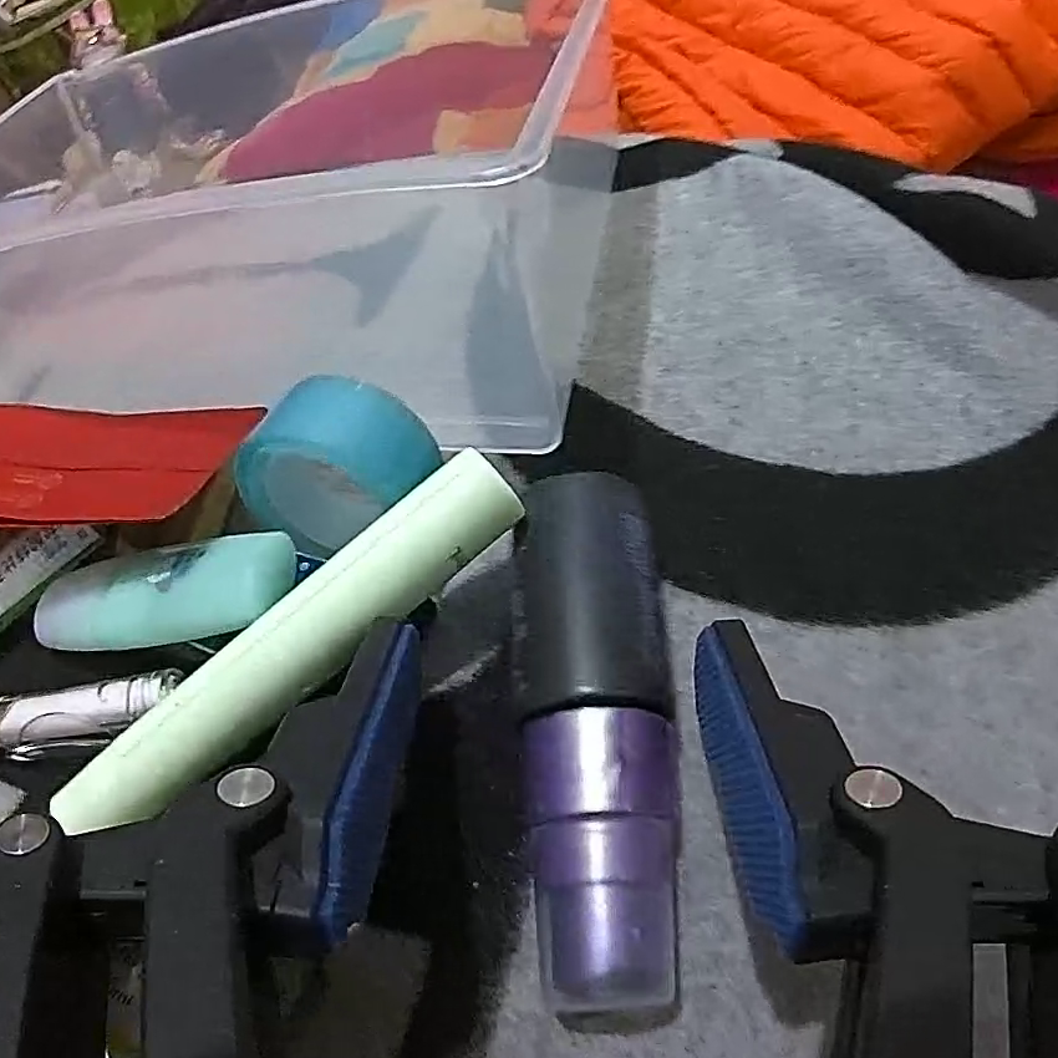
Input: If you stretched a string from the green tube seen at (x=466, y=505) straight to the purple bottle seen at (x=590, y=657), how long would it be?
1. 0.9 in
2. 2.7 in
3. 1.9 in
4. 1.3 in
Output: 4
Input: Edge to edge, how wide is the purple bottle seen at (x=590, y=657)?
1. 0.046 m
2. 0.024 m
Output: 2
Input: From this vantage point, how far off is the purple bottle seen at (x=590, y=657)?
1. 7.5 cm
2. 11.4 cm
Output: 2
